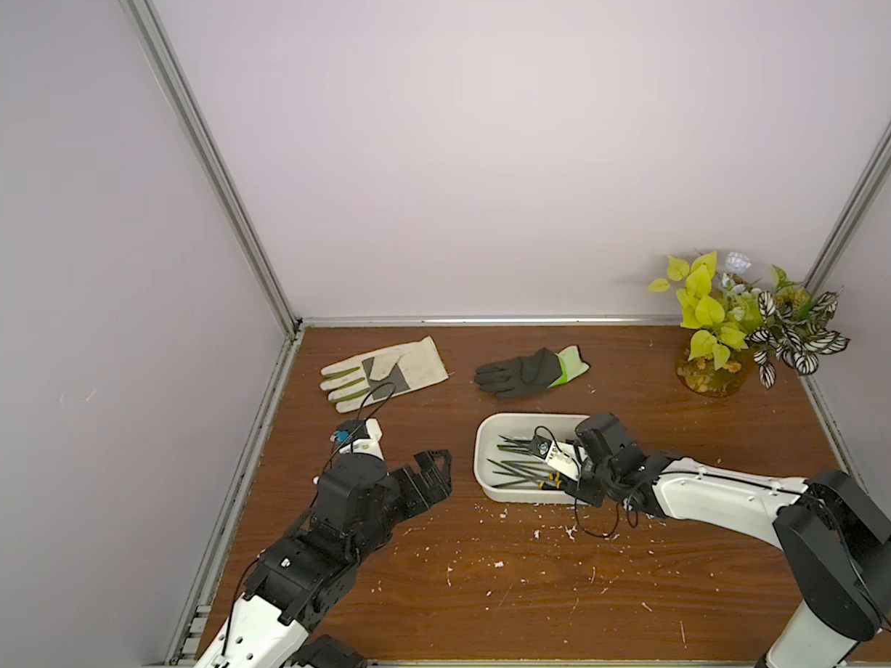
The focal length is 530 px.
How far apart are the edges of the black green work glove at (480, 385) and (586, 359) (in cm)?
24.1
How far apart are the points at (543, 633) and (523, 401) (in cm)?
44.7
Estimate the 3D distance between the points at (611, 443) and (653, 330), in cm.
57.6
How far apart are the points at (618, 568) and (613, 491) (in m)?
0.242
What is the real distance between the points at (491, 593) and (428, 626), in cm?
11.0
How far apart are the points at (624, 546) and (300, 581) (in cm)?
56.9
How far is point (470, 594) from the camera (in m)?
0.854
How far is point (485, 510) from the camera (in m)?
0.944
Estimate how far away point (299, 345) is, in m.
1.221
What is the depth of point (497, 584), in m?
0.866
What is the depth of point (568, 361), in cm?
115.6
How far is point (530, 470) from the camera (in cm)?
98.6
